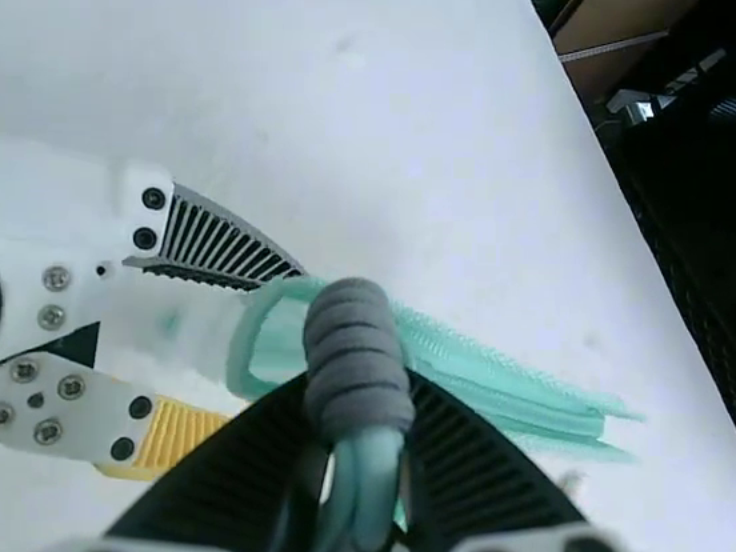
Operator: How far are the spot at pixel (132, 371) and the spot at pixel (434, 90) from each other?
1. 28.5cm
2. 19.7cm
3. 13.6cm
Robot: 1.
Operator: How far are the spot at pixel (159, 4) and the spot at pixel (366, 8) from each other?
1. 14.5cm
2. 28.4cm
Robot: 1.
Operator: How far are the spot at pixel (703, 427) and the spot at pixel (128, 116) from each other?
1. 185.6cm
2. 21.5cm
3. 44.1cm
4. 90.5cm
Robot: 3.
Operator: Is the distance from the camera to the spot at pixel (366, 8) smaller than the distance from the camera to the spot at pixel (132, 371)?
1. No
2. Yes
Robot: 1.
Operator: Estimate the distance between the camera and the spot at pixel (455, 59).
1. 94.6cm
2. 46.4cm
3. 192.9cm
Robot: 2.
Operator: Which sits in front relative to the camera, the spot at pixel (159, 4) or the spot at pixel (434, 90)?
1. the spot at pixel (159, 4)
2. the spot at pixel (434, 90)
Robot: 1.
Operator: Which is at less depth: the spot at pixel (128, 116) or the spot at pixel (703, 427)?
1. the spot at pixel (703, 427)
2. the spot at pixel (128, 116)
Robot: 2.
